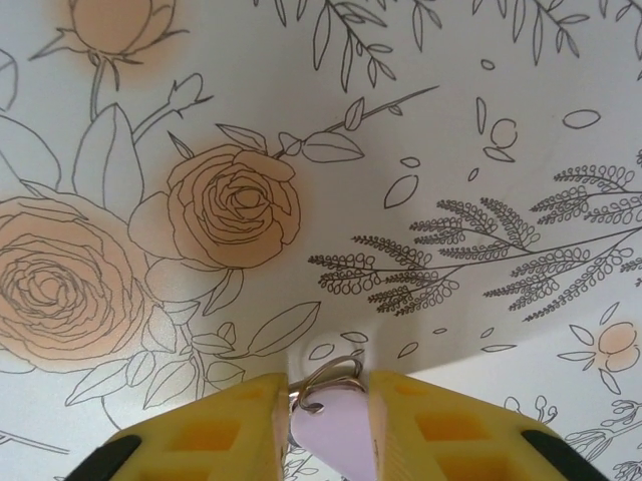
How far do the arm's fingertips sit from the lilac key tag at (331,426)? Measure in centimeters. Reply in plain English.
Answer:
The distance from the fingertips to the lilac key tag at (331,426) is 1.7 centimeters.
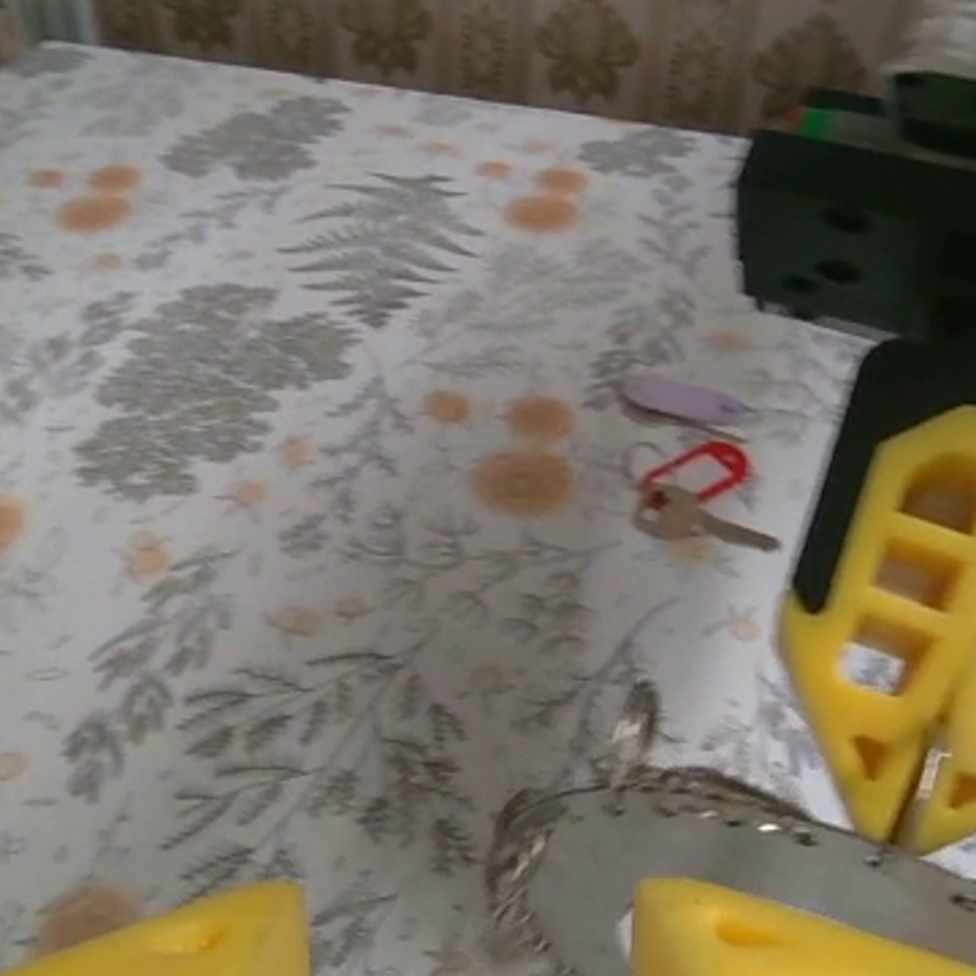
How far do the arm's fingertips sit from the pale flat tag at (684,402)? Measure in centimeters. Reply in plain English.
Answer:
The distance from the fingertips to the pale flat tag at (684,402) is 36.9 centimeters.
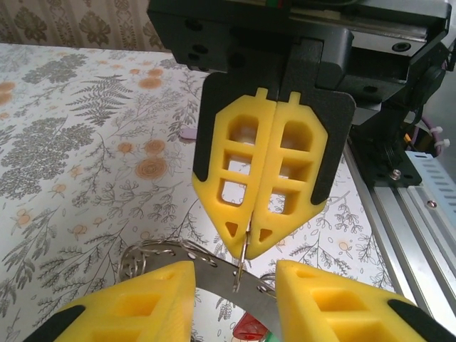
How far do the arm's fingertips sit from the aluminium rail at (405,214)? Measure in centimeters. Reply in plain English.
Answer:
The distance from the fingertips to the aluminium rail at (405,214) is 29.9 centimeters.
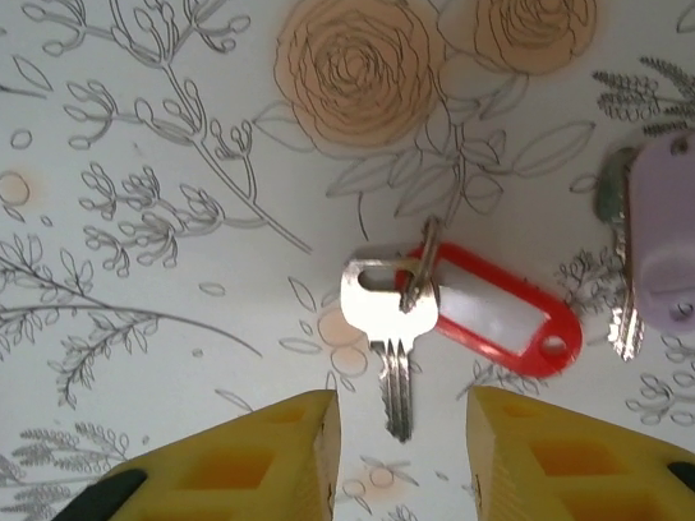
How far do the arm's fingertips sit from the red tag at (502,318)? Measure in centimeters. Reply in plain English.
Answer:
The distance from the fingertips to the red tag at (502,318) is 4.1 centimeters.
